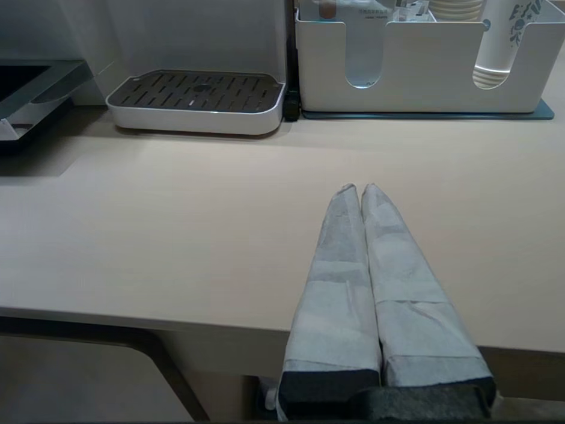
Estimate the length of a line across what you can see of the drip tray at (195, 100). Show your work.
Real size ≈ 19.3 cm
Edge pixels: (108, 97), (281, 104)
Size in pixels = √((281 − 108)² + (104 − 97)²) = 173 px
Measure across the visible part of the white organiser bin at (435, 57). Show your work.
Real size ≈ 10.0 cm
Edge pixels: (433, 22), (439, 111)
Size in pixels = √((439 − 433)² + (111 − 22)²) = 89 px
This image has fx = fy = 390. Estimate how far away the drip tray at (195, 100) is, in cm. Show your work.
Distance = focal length × real size / size in pixels = 390 × 19.3 / 173 = 43.5 cm
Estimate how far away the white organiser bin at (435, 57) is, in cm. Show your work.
Distance = focal length × real size / size in pixels = 390 × 10.0 / 89 = 43.8 cm
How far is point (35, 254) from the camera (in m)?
0.308
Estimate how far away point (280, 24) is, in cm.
41.8
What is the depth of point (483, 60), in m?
0.427
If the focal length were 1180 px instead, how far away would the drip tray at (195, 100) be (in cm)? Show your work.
Distance = focal length × real size / size in pixels = 1180 × 19.3 / 173 = 131.6 cm
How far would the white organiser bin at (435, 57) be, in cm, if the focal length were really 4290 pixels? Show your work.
Distance = focal length × real size / size in pixels = 4290 × 10.0 / 89 = 482.0 cm
